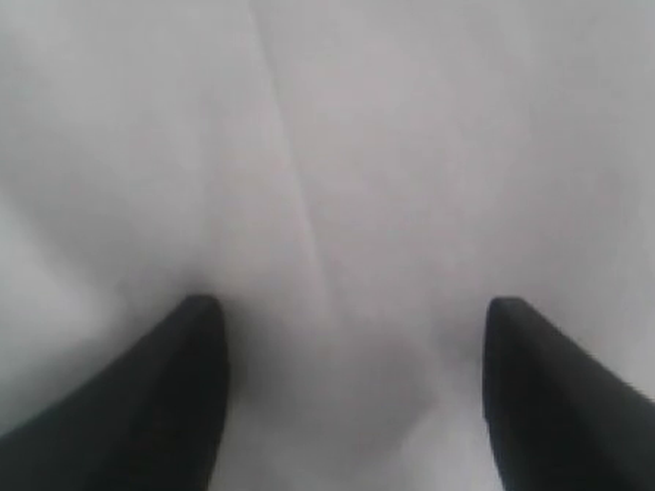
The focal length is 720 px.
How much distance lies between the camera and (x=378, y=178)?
131 mm

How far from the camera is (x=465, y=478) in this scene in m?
0.143

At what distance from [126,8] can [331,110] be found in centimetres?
3.7

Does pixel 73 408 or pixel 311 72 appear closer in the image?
pixel 73 408

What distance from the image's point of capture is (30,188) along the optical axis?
4.53 inches

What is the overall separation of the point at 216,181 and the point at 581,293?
7.7cm

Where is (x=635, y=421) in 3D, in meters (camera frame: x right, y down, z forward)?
(0.037, 0.021, 0.087)

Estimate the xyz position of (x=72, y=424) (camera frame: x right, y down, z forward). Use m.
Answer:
(-0.030, 0.021, 0.088)

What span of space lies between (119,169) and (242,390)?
0.146 feet

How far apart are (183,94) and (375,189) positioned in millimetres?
38

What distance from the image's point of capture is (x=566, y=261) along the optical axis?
143 millimetres

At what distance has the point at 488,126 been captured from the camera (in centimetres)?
13.3

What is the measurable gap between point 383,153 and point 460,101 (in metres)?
0.018

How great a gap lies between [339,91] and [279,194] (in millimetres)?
21

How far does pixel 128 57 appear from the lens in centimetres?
11.7

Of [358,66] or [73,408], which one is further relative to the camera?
[358,66]

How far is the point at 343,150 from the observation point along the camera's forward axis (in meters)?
0.128

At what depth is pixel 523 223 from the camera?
139 mm

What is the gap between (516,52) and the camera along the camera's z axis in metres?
0.132

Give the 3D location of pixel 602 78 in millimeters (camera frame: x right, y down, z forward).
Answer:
(53, -32, 136)
